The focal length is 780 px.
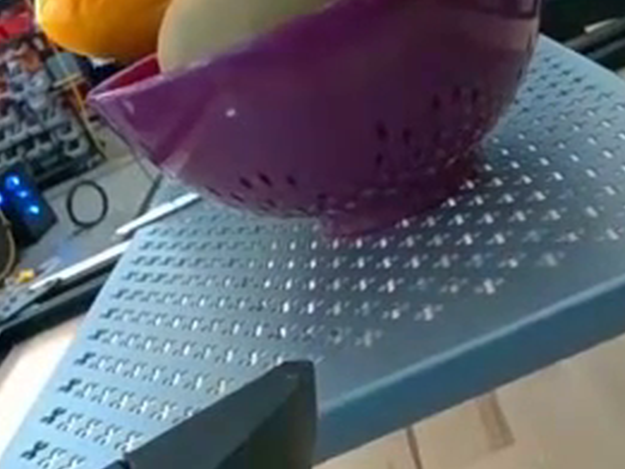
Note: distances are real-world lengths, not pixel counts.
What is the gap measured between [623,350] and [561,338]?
0.218 metres

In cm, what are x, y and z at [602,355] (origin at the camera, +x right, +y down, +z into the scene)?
(14.4, 6.0, 36.7)

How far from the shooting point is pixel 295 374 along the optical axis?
10.2 cm

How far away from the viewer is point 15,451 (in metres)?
0.238

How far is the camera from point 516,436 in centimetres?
34.9

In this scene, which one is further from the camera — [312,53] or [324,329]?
[324,329]

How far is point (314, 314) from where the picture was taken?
0.227m

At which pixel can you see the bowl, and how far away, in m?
(334,84), 0.199 m

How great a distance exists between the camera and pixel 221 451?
0.078 metres

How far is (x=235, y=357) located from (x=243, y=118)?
68 millimetres

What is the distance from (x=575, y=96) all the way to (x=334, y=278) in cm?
12.0

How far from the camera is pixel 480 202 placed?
0.242 metres

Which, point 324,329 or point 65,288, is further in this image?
point 65,288

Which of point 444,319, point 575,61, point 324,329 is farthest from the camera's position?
point 575,61

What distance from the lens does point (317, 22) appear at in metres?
0.188

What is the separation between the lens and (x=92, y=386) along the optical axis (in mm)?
255

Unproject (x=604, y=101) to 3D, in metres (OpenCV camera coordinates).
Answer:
(0.104, -0.048, 0.265)

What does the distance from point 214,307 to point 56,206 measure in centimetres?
439.1
